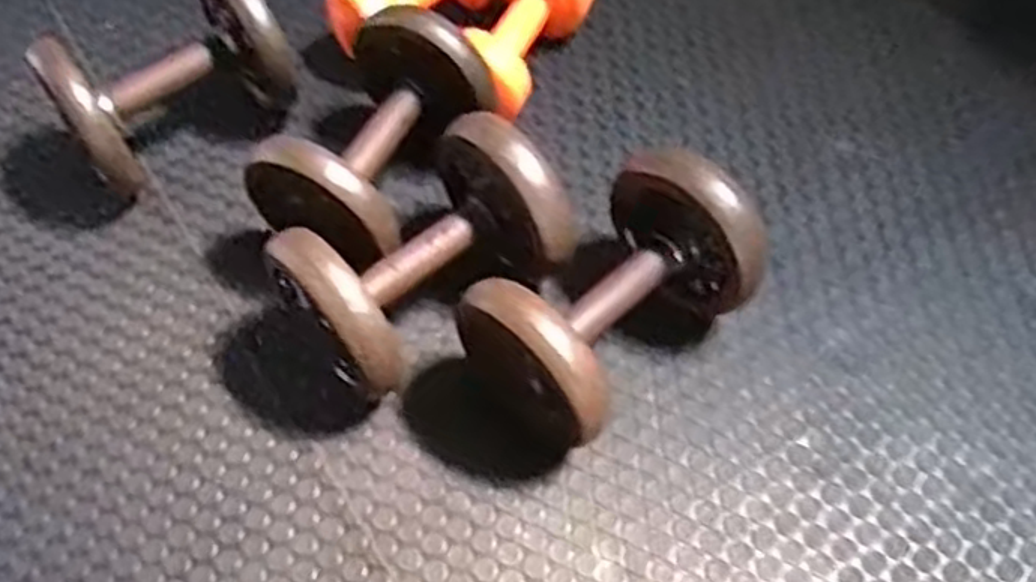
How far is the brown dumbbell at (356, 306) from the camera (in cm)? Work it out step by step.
Edge pixels: (318, 326), (548, 161)
True size ≈ 22.1 cm
Apparent size = √((548 - 318)² + (326 - 161)²) = 283 px
Focal length ≈ 910 px
Depth = focal length × true size / apparent size = 910 × 22.1 / 283 = 71.1 cm
